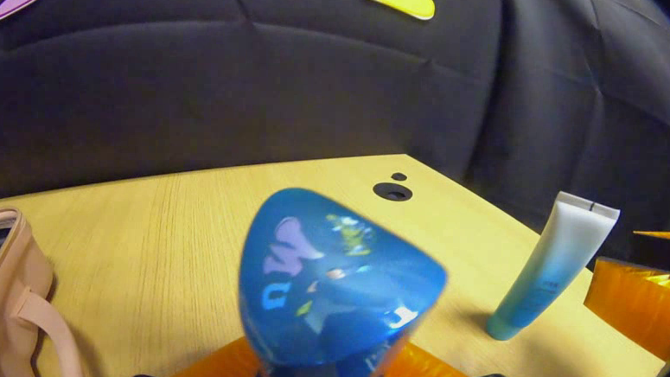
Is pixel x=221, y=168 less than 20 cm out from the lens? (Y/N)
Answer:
N
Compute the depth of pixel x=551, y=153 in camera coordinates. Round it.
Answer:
The camera is 54 cm from pixel x=551, y=153.
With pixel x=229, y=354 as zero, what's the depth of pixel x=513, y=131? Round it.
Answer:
48 cm more distance.
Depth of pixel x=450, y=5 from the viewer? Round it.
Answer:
36 cm or so.
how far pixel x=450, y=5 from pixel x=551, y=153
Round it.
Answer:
Estimated: 47 cm.
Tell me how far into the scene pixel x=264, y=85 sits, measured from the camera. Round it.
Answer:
33 cm from the camera.
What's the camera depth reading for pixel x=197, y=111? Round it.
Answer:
31 cm or so.
